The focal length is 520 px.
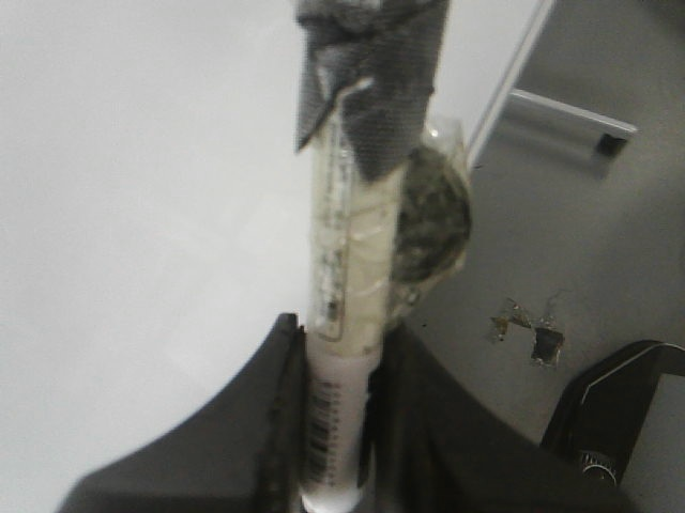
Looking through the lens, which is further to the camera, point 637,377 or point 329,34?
point 637,377

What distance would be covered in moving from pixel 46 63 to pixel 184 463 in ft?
0.932

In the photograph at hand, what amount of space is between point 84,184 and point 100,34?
8.0 cm

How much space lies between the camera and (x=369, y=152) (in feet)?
0.258

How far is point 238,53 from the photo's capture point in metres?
0.299

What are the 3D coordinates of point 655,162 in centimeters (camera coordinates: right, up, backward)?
(63.1, 14.1, -107.0)

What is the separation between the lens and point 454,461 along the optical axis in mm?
67

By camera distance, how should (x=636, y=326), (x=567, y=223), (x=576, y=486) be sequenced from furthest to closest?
(x=567, y=223) > (x=636, y=326) > (x=576, y=486)

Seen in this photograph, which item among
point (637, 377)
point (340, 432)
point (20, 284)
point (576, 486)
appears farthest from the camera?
point (637, 377)

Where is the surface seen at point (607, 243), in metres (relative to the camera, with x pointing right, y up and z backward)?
(0.515, -0.020, -1.032)

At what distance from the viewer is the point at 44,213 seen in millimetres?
279

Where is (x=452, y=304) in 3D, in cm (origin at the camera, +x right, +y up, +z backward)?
(21.7, -14.3, -104.9)

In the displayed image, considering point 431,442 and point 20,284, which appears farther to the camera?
point 20,284

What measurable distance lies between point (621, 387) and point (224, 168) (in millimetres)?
806

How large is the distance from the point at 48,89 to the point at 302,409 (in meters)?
0.261

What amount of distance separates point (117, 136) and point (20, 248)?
7.7 centimetres

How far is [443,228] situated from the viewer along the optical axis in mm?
93

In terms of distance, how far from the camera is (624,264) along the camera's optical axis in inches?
39.84

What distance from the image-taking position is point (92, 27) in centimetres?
28.0

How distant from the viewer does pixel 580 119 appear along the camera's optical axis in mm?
1085

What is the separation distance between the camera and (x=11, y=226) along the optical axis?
0.912ft

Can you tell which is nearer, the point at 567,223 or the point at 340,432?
the point at 340,432
